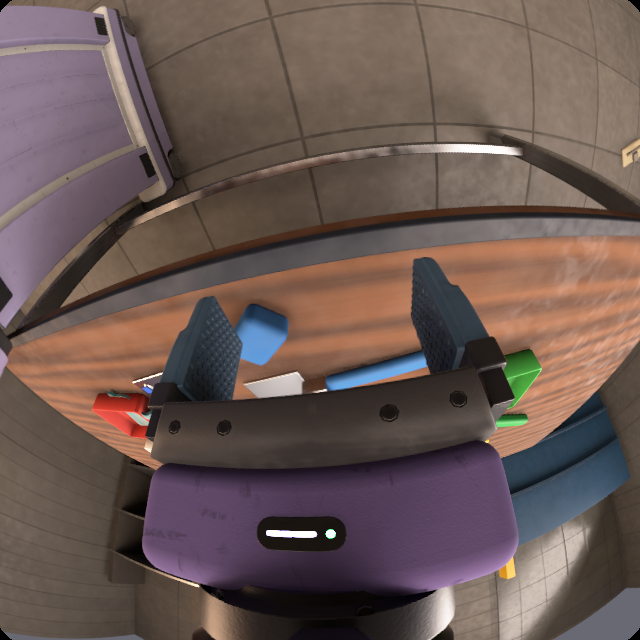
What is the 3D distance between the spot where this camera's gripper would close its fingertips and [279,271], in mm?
65

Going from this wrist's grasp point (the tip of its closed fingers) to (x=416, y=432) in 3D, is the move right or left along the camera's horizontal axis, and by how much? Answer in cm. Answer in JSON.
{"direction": "right", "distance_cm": 2.3}

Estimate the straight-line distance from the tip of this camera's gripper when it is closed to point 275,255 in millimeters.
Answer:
63

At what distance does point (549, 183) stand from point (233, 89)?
128.8cm

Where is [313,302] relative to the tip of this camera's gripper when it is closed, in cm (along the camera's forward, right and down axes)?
(8.1, -0.4, -0.7)

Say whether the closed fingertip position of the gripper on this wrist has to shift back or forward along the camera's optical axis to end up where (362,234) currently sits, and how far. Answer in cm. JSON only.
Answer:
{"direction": "forward", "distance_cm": 3.3}

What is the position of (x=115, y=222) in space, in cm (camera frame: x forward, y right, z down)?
(69.7, -71.0, -33.8)

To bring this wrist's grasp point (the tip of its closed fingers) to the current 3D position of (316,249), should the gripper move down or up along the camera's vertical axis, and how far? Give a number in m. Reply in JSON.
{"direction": "up", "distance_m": 0.039}

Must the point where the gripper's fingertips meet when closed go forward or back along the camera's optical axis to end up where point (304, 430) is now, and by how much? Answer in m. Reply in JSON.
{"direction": "back", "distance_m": 0.070}

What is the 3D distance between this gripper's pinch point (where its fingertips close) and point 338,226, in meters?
0.093

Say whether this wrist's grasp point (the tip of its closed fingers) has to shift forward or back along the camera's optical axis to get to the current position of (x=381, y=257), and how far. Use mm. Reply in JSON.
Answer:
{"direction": "forward", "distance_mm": 52}

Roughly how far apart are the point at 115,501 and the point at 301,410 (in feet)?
10.187

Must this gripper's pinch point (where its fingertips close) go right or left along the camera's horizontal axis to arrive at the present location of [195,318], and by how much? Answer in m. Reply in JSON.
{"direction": "left", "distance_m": 0.055}

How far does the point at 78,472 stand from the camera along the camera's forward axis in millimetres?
1382

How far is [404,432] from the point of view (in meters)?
0.056

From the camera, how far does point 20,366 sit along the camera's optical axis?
0.304m

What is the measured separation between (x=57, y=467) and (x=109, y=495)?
65.3cm

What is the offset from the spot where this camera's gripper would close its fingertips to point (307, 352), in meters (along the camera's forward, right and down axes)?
(0.126, -0.011, 0.038)

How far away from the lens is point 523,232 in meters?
0.157

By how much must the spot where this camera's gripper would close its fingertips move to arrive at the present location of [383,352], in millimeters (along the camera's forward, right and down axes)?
(129, 65, 39)
